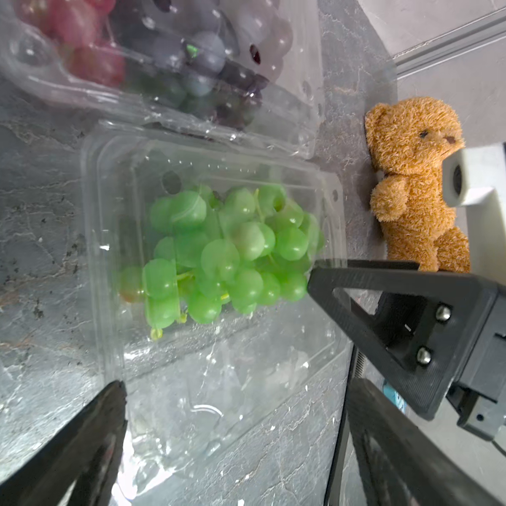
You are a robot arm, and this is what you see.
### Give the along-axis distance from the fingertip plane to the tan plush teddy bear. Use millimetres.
The tan plush teddy bear: 356 millimeters.

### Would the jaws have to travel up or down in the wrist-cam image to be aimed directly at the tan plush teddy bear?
Move the hand up.

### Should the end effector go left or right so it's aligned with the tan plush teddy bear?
Right!

